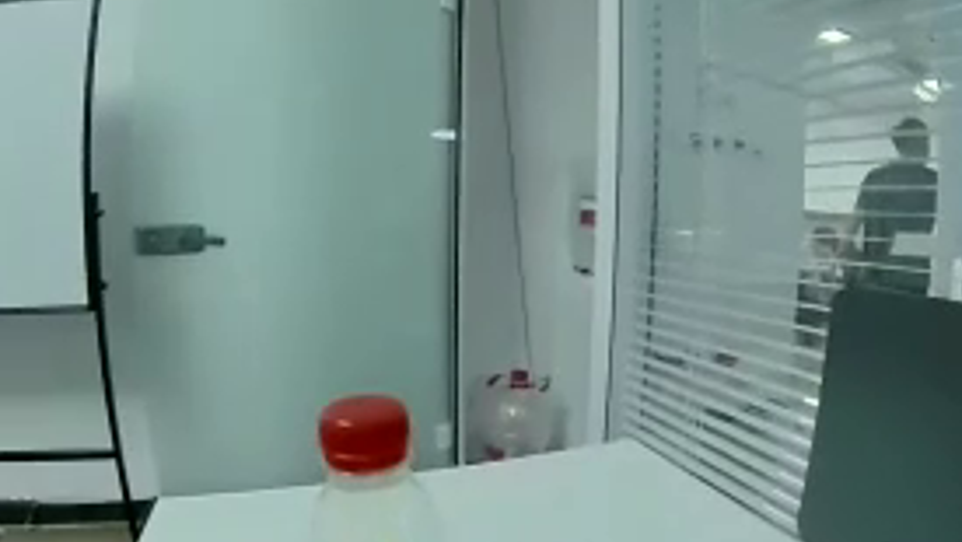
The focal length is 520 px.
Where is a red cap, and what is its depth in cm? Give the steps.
Pixel: (362, 431)
Opposite edges: (320, 435), (407, 435)
Size in the image = 407 - 320 = 87 px
True size ≈ 3.1 cm
Depth = focal length × true size / size in the image = 520 × 3.1 / 87 = 18.5 cm
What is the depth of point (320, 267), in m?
1.441
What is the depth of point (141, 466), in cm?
138.6
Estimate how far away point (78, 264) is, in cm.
121.0
